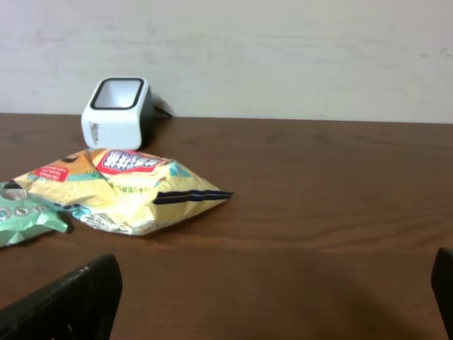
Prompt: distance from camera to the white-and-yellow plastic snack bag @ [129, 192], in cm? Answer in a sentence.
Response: In this image, the depth of the white-and-yellow plastic snack bag @ [129, 192] is roughly 32.6 centimetres.

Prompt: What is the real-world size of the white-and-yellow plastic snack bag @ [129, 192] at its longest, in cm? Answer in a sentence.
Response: The actual length of the white-and-yellow plastic snack bag @ [129, 192] is close to 22.2 centimetres.

